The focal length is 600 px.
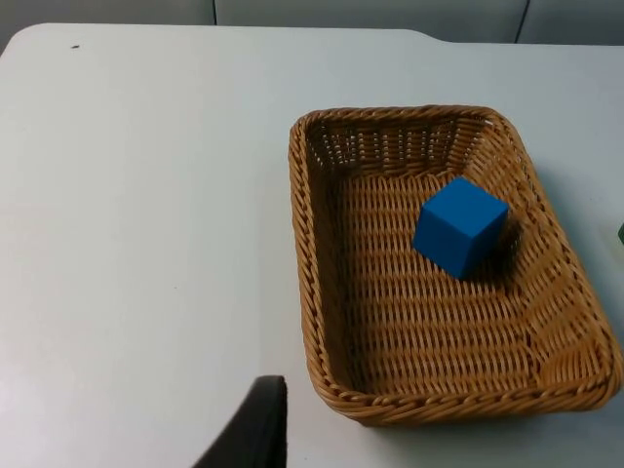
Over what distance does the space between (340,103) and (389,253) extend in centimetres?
22.5

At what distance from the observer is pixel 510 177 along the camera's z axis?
50.6cm

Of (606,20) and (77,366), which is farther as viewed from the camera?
(606,20)

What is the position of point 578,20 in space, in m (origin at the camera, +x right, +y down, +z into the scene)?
(0.347, -0.295, 0.796)

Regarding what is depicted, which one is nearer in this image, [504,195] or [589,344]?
[589,344]

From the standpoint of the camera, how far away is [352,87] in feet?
2.231

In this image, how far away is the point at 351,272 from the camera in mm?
492

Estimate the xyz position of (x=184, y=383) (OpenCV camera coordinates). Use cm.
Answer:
(-9.4, 10.0, 43.1)

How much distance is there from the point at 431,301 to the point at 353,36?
41.4cm

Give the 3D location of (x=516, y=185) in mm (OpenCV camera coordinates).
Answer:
(165, -49, 496)

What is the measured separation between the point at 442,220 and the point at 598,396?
0.164m

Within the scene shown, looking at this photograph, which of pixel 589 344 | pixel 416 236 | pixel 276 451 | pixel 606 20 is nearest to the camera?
pixel 276 451

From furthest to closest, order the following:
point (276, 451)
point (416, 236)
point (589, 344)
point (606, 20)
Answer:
1. point (606, 20)
2. point (416, 236)
3. point (589, 344)
4. point (276, 451)

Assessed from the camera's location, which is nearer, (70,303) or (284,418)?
(284,418)

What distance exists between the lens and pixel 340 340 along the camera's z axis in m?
0.438

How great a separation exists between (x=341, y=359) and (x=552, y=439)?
152 mm

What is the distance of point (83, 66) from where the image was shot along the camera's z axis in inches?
27.15

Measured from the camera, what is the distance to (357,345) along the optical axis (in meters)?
0.445

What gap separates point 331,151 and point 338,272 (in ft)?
0.417

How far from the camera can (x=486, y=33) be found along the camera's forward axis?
0.815 metres

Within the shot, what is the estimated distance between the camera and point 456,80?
2.274ft

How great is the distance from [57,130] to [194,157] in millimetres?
147

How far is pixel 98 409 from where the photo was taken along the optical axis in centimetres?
41.7
